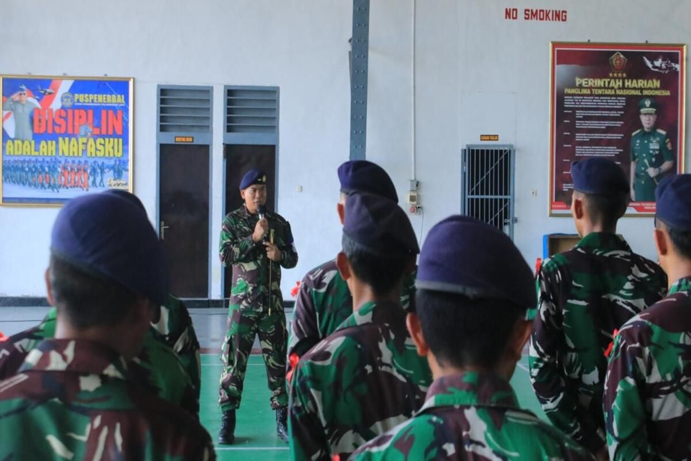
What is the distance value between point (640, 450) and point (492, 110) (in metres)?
9.80

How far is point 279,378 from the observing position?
5207 mm

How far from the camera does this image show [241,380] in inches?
200

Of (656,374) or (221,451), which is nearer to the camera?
(656,374)

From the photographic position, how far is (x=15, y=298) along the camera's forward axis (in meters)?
11.0

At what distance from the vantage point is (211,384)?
655 centimetres

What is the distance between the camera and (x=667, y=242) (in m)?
2.12

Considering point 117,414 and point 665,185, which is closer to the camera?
point 117,414

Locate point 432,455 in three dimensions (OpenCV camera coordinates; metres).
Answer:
(0.13, 0.35, 1.14)

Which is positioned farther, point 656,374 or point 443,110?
point 443,110

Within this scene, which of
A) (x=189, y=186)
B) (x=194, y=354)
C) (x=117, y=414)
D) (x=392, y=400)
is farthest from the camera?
(x=189, y=186)

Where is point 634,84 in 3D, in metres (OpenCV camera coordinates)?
(4.47, -2.26, 11.53)

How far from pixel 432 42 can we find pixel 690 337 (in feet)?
32.4

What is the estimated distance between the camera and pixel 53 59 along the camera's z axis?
10891 millimetres

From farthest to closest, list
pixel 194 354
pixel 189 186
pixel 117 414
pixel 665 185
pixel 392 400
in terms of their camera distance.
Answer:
pixel 189 186
pixel 194 354
pixel 665 185
pixel 392 400
pixel 117 414

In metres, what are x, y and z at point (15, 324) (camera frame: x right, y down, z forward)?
(-4.11, 1.16, 9.27)

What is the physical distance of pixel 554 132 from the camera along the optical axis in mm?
11445

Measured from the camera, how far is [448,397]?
118cm

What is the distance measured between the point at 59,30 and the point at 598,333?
10200mm

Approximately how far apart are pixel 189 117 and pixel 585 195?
29.5ft

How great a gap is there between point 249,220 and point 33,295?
6986 mm

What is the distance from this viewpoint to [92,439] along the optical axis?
1.17 metres

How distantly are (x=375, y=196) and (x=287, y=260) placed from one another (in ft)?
10.4
